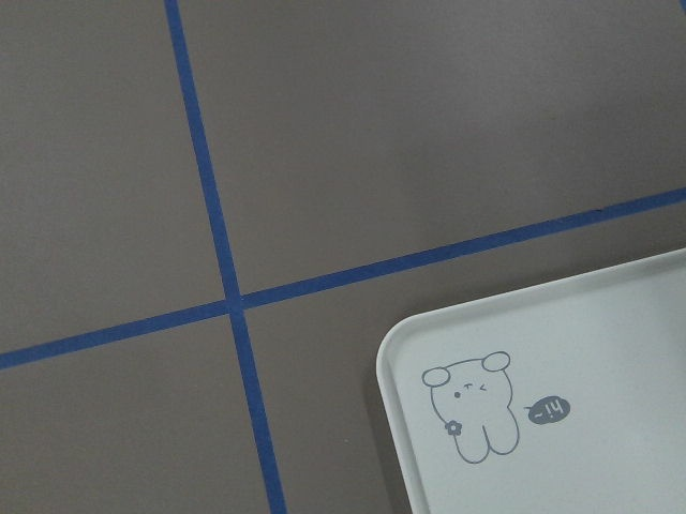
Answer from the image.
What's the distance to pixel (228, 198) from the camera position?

353 mm.

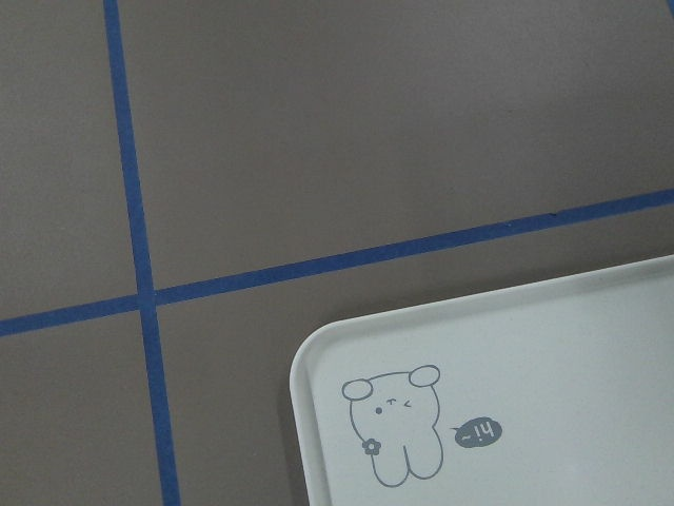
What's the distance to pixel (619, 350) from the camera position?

301 mm.

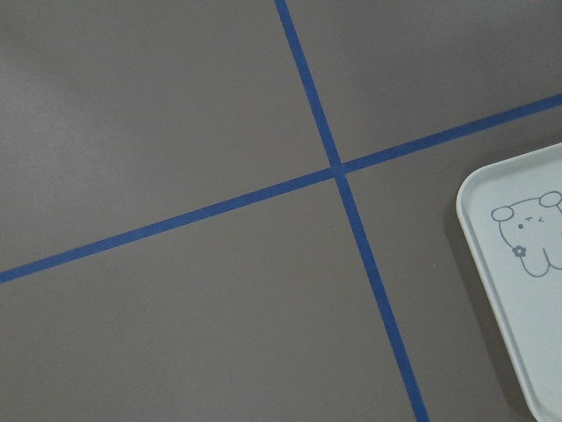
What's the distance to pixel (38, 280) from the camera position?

375 mm.

